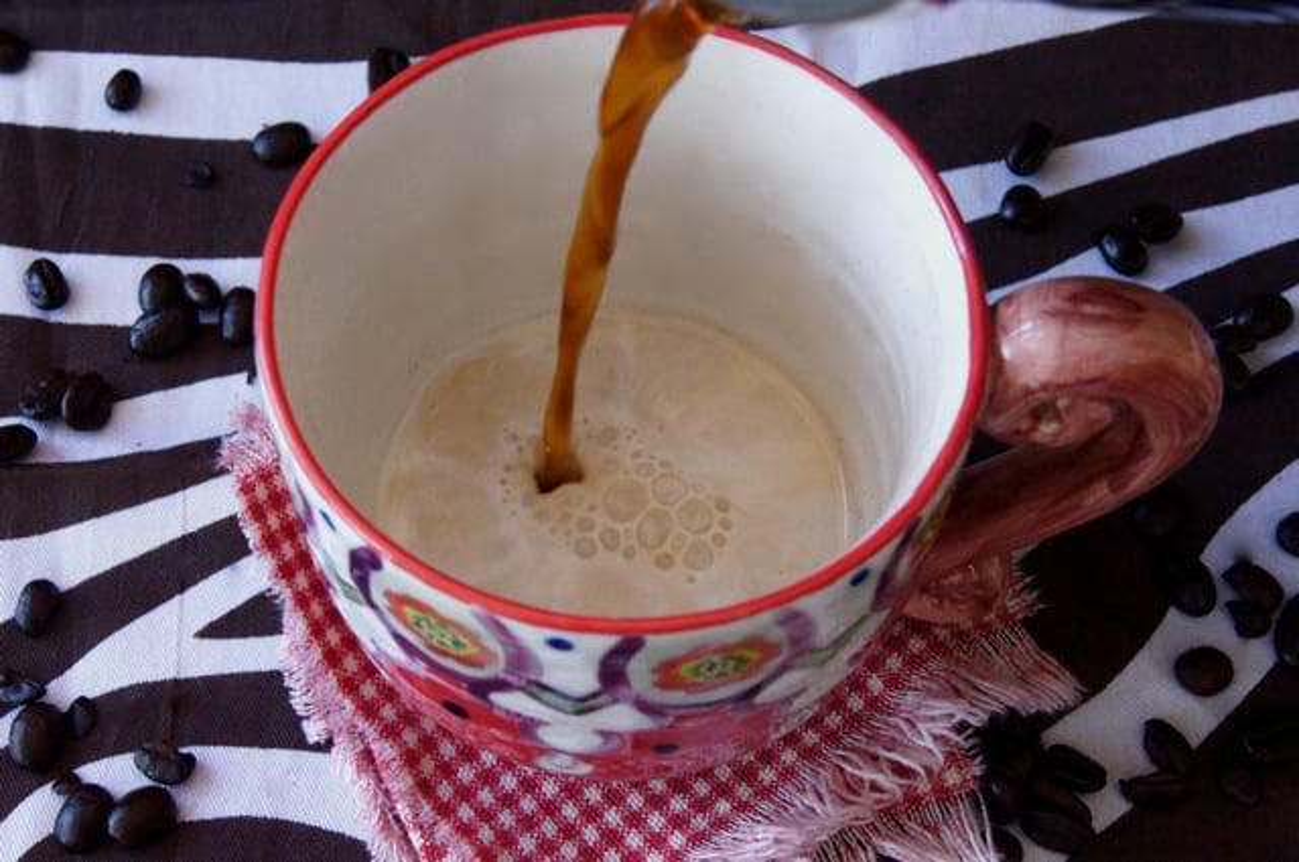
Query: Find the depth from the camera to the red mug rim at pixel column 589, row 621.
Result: 12.3 inches
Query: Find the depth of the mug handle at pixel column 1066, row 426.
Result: 13.0 inches
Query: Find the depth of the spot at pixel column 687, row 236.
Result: 15.8 inches
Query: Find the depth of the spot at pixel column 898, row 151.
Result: 13.7 inches
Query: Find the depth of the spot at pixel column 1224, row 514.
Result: 16.7 inches
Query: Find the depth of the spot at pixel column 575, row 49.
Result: 14.2 inches
